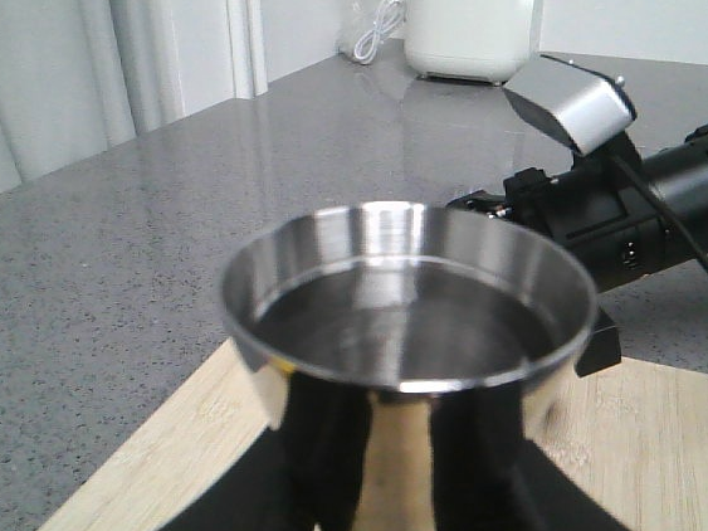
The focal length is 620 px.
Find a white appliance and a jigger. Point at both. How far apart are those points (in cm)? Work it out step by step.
White appliance: at (473, 29), depth ≈ 93.9 cm
Jigger: at (414, 326), depth ≈ 9.9 cm
Offset across the image ≈ 37.2 cm
Depth offset = 93.9 - 9.9 = 84.0 cm
Distance = √(offset across the image² + depth offset²) = √(37.2² + 84.0²) = 91.9 cm
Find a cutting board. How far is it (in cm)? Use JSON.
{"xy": [665, 444], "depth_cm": 28.7}
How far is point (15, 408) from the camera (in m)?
0.32
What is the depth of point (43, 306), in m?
0.41
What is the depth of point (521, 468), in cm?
8.5
